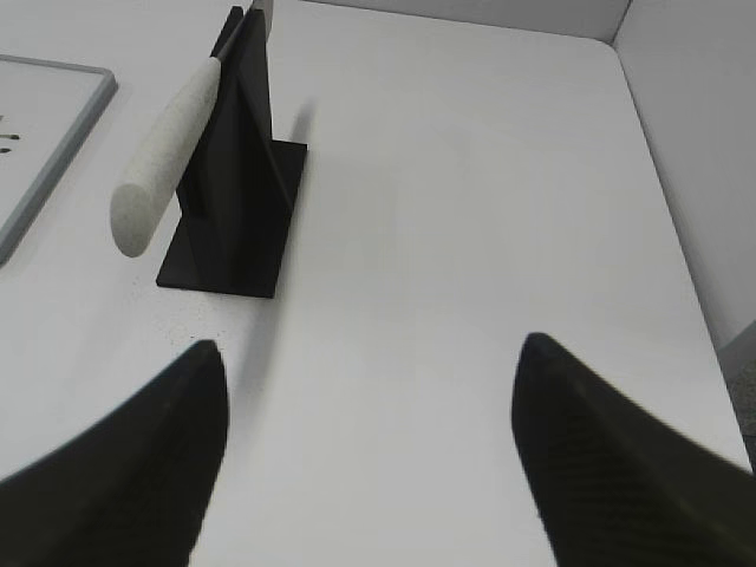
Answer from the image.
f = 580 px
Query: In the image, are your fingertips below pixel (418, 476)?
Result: No.
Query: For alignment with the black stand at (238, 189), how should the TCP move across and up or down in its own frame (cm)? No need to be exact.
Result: The gripper should go 9 cm to the left and 4 cm down.
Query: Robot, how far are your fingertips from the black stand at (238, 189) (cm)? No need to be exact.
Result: Looks like 29 cm.
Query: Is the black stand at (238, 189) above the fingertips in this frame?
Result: Yes.
